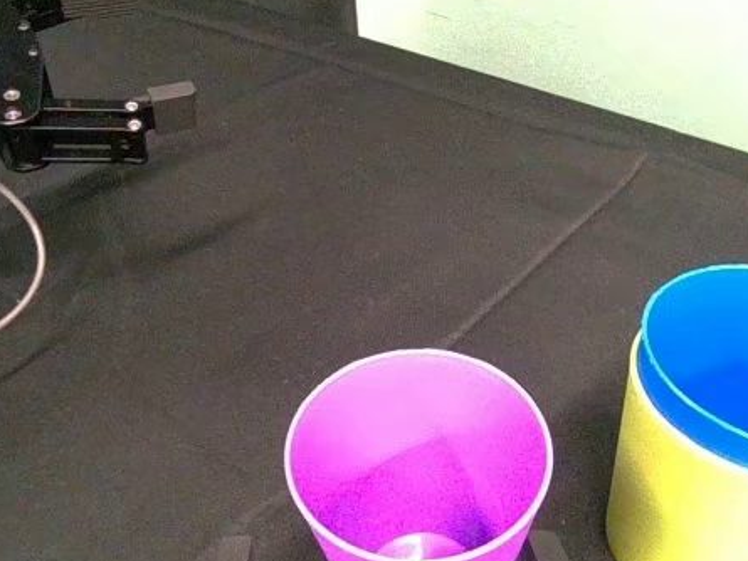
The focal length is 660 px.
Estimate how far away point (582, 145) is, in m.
0.410
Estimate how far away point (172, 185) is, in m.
0.410
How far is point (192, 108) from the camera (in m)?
0.268
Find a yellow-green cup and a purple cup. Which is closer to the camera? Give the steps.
Yellow-green cup: pixel (696, 523), depth ≈ 16.9 cm
Purple cup: pixel (419, 449), depth ≈ 20.0 cm
Compare the depths: 16.9 < 20.0
Closer to the camera: yellow-green cup
